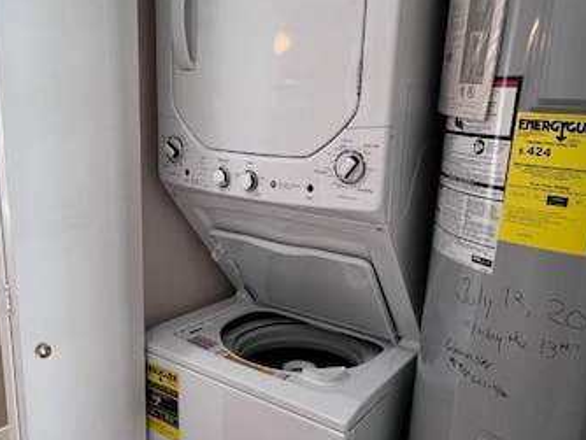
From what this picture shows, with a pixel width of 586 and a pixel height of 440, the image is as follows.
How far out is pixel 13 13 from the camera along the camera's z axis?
987 mm

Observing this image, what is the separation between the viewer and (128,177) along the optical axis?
4.03 feet

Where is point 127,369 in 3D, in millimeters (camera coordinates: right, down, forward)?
(-419, 379, 1297)

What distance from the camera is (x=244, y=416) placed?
117 cm

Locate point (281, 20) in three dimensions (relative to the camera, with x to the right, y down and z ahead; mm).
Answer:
(-24, -410, 1102)

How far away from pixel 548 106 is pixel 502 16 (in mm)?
173

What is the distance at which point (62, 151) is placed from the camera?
1092 millimetres

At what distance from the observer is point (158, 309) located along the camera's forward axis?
1.51 m

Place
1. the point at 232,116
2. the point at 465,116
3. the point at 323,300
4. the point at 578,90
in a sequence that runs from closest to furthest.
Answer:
the point at 578,90 < the point at 465,116 < the point at 232,116 < the point at 323,300

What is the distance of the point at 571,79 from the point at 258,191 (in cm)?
65

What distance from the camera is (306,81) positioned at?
1.09 metres

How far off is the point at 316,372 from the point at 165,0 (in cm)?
96

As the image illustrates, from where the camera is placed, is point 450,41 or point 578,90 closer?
point 578,90

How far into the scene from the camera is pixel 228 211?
134 cm

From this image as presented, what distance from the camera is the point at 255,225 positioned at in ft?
4.40

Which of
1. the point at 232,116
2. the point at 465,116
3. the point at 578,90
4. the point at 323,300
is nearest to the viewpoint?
the point at 578,90

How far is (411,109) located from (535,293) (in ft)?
1.41

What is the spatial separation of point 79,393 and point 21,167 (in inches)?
21.2

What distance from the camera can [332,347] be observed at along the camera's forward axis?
151cm

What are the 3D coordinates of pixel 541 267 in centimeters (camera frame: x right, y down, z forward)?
(40, 8, 84)

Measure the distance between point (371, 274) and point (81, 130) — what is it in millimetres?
720

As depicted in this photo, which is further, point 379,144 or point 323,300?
point 323,300
